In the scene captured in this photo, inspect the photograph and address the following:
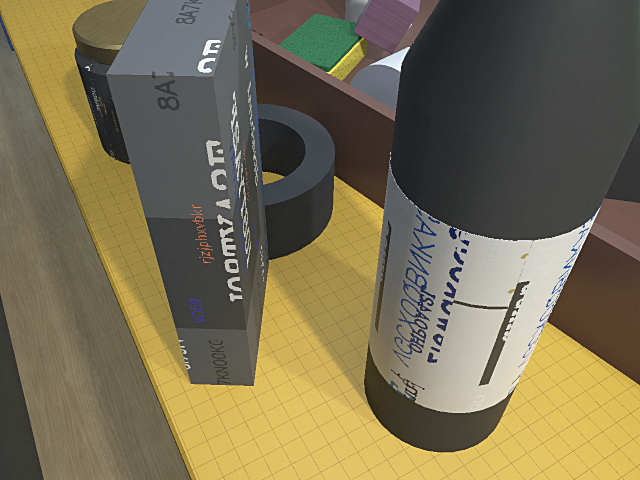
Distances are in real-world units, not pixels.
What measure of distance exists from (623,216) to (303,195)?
0.232 meters

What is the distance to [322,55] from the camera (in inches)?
20.23

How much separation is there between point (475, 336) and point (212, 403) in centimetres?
15.4

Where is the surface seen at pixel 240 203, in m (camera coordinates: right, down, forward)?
(-0.034, -0.016, 0.250)

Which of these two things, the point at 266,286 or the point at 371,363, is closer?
the point at 371,363

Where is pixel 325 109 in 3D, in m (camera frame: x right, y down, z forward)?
(0.004, -0.093, 0.415)

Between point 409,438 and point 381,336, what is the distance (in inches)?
2.55

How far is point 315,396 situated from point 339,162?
0.613 feet

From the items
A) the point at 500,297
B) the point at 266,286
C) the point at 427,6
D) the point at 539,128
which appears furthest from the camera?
the point at 427,6

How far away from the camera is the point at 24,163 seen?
5.606 feet

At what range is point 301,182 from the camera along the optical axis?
365 millimetres

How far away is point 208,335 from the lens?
28.4 cm

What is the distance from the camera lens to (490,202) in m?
0.177

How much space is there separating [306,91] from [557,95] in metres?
0.285

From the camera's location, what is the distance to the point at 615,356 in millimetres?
323

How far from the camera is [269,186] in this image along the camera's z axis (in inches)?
14.26

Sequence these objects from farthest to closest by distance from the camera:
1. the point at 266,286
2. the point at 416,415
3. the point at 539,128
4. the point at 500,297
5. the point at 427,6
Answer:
the point at 427,6, the point at 266,286, the point at 416,415, the point at 500,297, the point at 539,128

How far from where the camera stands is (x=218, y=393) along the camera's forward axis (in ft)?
1.029

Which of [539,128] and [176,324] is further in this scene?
[176,324]

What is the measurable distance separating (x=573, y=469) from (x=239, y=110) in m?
0.234

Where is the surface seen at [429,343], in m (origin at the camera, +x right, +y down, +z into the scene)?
(0.044, 0.042, 0.234)

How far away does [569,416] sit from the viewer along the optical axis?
306mm
